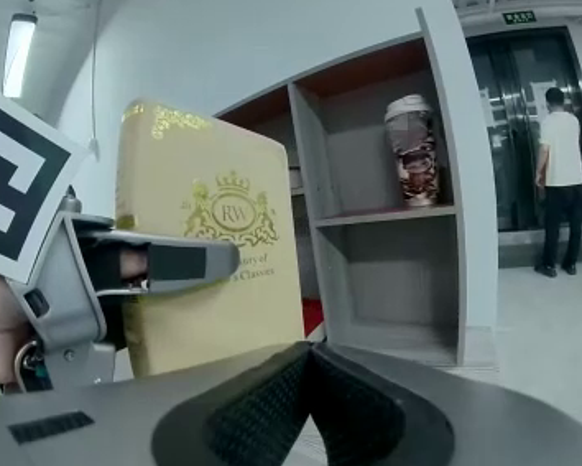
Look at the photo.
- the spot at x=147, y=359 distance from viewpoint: 5.7 inches
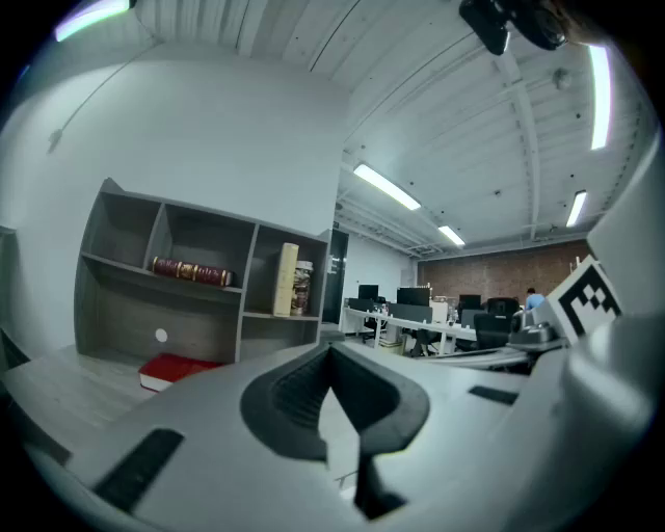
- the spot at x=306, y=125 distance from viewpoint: 28.6 inches
